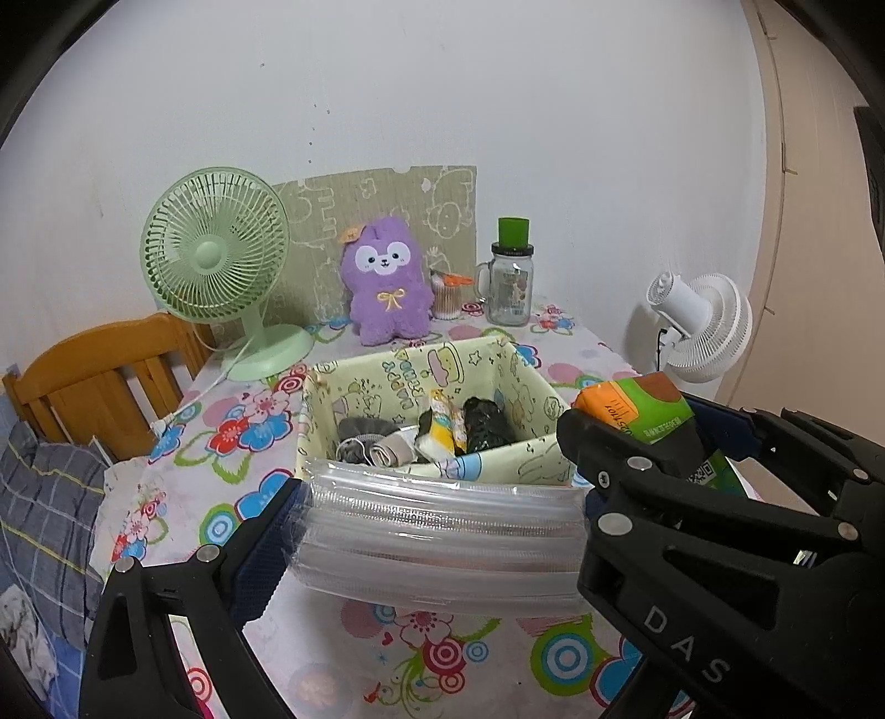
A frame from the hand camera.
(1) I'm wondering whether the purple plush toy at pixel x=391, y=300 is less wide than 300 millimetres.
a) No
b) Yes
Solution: b)
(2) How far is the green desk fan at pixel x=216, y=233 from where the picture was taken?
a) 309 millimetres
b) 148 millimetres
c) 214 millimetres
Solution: a)
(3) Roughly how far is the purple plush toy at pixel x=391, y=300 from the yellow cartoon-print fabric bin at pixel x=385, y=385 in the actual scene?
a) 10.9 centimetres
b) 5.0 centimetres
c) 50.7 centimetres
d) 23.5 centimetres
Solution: d)
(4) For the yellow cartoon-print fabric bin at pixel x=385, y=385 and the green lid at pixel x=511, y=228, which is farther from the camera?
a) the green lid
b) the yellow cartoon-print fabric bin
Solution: a)
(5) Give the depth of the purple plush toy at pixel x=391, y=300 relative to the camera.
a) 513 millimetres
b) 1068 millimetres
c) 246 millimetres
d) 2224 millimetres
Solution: a)
